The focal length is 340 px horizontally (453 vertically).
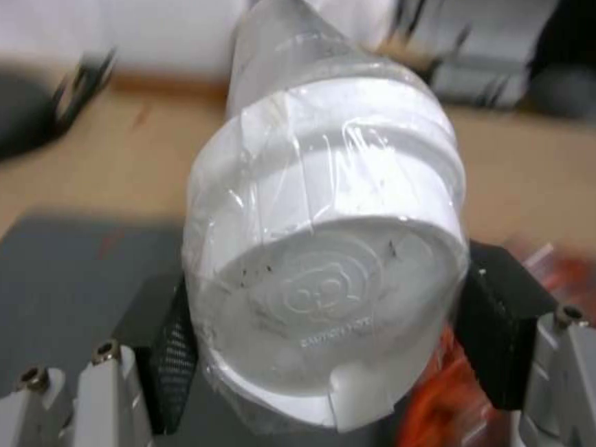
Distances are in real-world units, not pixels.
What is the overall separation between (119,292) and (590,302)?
1.120ft

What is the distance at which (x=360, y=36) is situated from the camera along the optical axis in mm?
410

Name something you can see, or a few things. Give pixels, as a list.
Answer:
- white lid [330, 304]
- clear cup [323, 248]

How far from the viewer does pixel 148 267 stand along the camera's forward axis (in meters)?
0.250

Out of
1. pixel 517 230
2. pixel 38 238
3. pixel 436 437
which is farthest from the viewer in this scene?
pixel 517 230

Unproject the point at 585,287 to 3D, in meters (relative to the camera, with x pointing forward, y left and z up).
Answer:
(0.262, -0.221, -0.037)

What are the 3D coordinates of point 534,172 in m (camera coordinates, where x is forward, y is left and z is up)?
(0.435, -0.302, 0.048)

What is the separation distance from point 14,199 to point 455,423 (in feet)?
1.173

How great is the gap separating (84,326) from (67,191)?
0.428ft

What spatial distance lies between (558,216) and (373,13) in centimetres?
27.0

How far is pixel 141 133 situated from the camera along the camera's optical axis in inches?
14.69

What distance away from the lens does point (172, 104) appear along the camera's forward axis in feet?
1.411

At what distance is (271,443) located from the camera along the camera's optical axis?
0.591ft

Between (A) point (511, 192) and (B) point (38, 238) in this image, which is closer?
(B) point (38, 238)

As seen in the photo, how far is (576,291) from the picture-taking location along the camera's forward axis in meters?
0.257

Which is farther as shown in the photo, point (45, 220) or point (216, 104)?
point (216, 104)

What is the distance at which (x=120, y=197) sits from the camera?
29.8cm

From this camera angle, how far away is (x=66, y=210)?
0.278m
